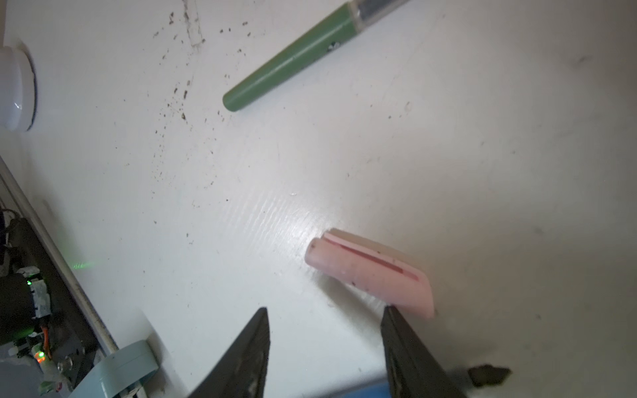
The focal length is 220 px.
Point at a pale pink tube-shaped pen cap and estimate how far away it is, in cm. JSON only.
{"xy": [363, 268], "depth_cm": 9.7}
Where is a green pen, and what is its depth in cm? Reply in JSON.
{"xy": [357, 14], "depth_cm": 9.0}
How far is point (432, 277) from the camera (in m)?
0.095
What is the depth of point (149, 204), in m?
0.174
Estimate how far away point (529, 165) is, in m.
0.079
